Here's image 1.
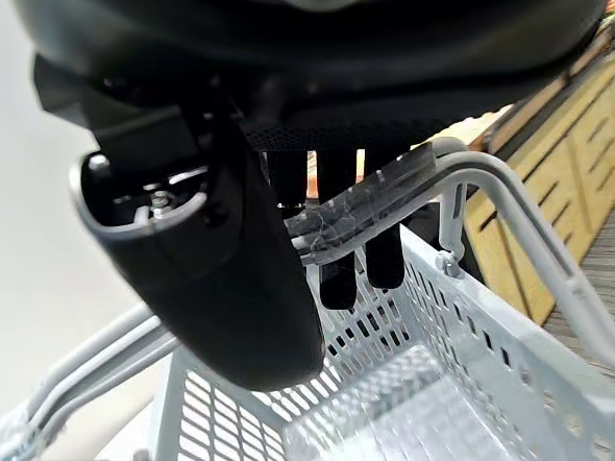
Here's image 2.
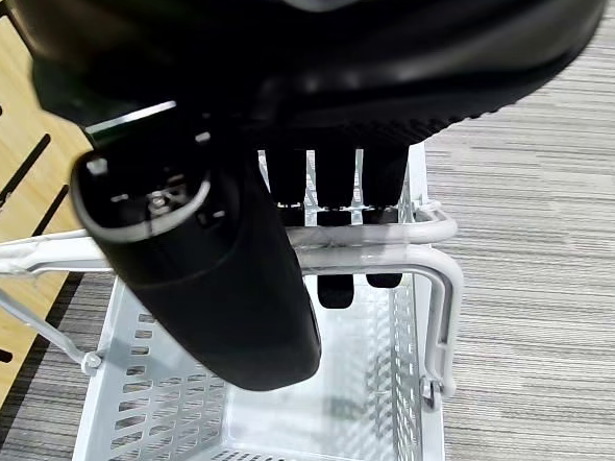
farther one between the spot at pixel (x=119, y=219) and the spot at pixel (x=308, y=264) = The spot at pixel (x=308, y=264)
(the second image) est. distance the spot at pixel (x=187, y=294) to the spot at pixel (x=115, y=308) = 24.7 centimeters
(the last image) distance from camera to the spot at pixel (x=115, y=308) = 26.2 centimeters
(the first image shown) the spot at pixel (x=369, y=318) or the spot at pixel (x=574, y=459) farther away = The spot at pixel (x=369, y=318)
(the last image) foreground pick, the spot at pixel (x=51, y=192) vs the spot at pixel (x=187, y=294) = The spot at pixel (x=187, y=294)
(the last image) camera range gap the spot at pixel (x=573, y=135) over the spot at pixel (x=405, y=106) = 90.8 centimeters
